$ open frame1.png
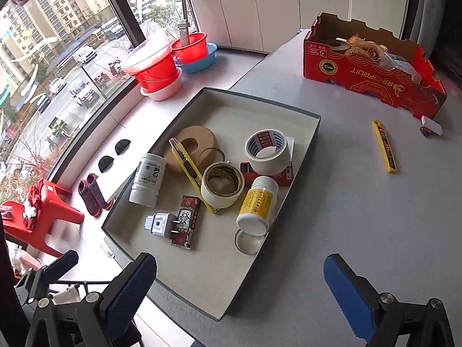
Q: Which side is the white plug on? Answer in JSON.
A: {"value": "left"}
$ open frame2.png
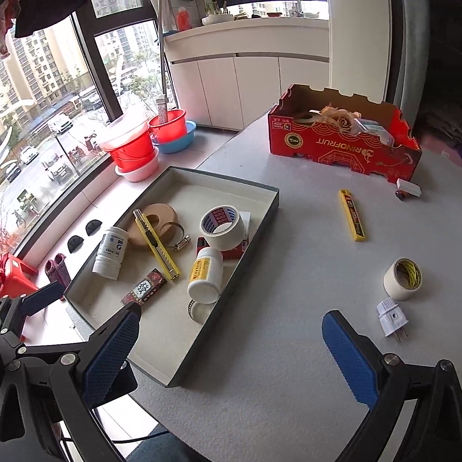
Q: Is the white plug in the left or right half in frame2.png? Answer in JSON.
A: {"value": "right"}
